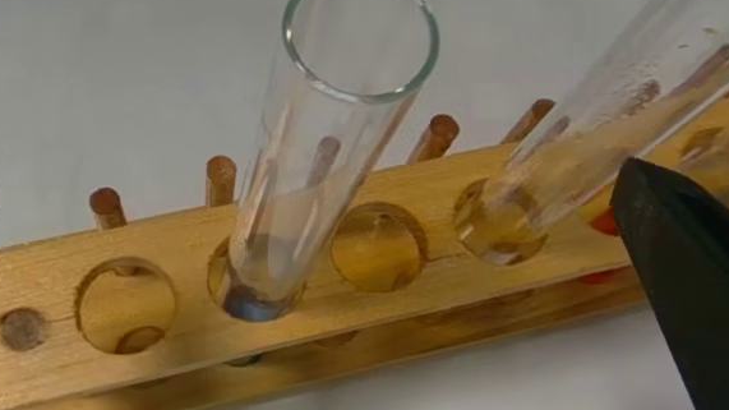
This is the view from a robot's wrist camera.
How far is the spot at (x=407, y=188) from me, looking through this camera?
approximately 199 mm
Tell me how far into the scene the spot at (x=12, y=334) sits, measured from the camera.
approximately 171 mm
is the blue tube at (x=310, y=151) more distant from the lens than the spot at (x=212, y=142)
nope
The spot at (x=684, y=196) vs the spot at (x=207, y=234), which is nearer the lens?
the spot at (x=684, y=196)
